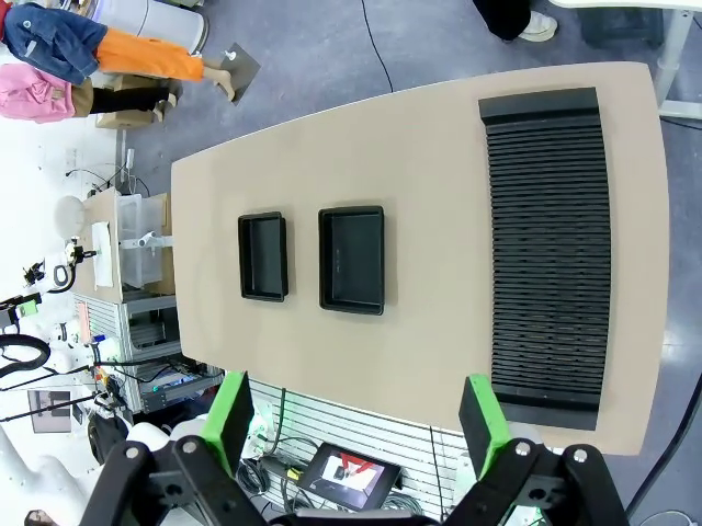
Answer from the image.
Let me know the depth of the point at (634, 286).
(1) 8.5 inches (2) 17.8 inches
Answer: 2
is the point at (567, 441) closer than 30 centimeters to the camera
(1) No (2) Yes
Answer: 1
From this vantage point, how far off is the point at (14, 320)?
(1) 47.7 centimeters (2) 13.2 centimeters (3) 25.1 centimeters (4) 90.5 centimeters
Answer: 1
